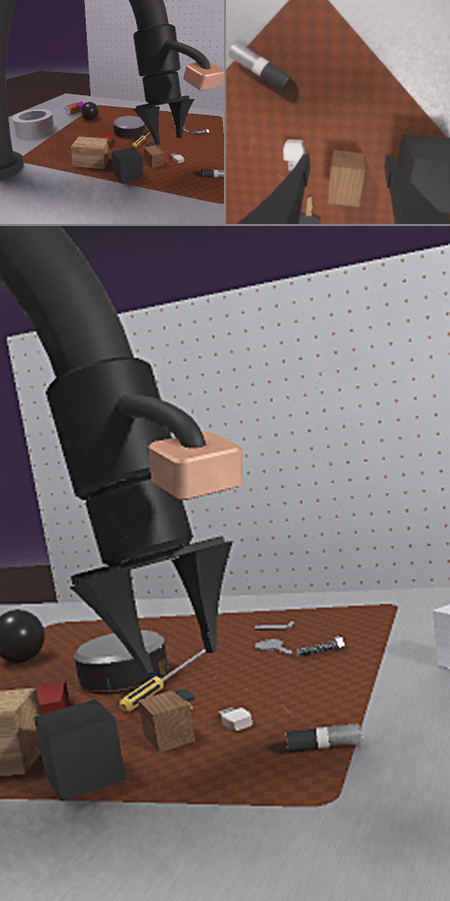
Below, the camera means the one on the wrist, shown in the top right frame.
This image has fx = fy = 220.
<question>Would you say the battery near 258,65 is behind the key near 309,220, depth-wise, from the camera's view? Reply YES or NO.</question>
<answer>NO</answer>
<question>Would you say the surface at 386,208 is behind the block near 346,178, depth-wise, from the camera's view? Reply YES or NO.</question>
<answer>YES</answer>
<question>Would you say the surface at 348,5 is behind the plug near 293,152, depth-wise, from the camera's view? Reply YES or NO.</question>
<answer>NO</answer>
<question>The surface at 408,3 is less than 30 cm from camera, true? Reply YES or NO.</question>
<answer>YES</answer>
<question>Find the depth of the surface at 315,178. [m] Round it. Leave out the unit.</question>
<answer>0.23</answer>
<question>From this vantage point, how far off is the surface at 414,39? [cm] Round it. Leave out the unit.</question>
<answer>18</answer>
